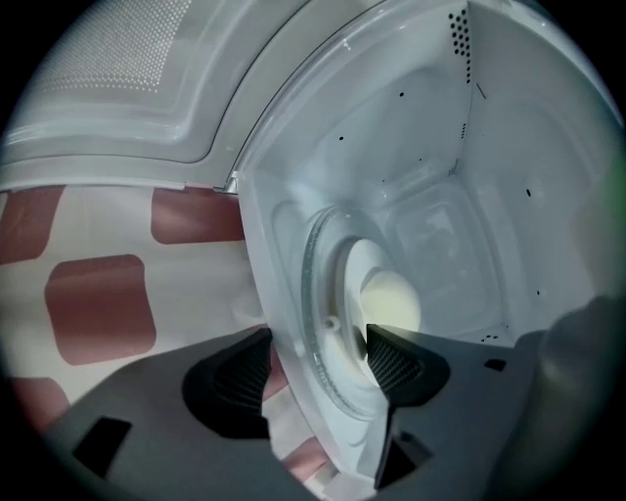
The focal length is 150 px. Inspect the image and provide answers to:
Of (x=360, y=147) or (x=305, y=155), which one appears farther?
(x=360, y=147)

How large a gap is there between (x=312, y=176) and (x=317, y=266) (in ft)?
0.274

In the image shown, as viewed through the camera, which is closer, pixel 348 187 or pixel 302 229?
pixel 302 229

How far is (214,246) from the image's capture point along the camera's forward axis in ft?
0.358

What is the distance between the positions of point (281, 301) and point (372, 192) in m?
0.214

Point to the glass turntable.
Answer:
(316, 303)

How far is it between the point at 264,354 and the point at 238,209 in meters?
0.123

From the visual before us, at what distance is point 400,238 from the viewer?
0.829ft

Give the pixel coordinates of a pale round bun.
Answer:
(391, 299)

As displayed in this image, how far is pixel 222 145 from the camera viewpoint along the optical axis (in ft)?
0.241

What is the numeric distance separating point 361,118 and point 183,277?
0.177 meters

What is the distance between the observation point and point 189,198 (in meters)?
0.097

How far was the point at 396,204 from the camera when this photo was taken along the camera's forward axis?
0.244 metres

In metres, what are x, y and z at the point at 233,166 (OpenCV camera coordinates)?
(-0.061, -0.064, 0.093)

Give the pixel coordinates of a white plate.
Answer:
[353,279]

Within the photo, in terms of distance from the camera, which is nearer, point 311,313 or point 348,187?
point 311,313

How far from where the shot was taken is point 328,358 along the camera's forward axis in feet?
0.281

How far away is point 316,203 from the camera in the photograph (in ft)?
0.453

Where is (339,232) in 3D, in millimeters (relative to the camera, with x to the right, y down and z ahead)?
(26, -21, 147)

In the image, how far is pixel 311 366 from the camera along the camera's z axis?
7.8cm
